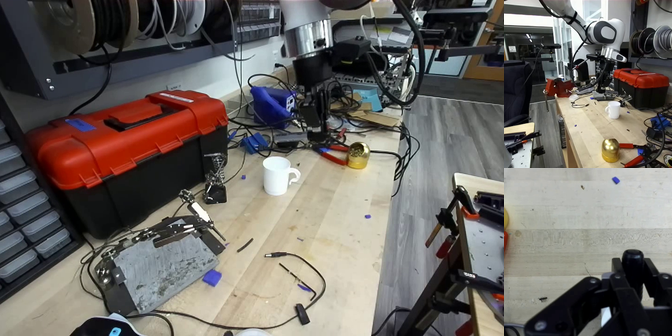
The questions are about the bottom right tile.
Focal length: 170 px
**Question:** Does the marker at (633, 270) sit beyond the 0.34 m mark from the camera? (Y/N)
**Answer:** N

**Question:** Does pixel (518, 286) sit beyond the 0.2 m mark from the camera? (Y/N)
**Answer:** Y

**Question:** Does pixel (563, 320) sit beyond the 0.04 m mark from the camera? (Y/N)
**Answer:** Y

**Question:** Does pixel (522, 261) sit beyond the 0.6 m mark from the camera? (Y/N)
**Answer:** N

**Question:** Does pixel (659, 251) sit beyond the 0.2 m mark from the camera? (Y/N)
**Answer:** Y

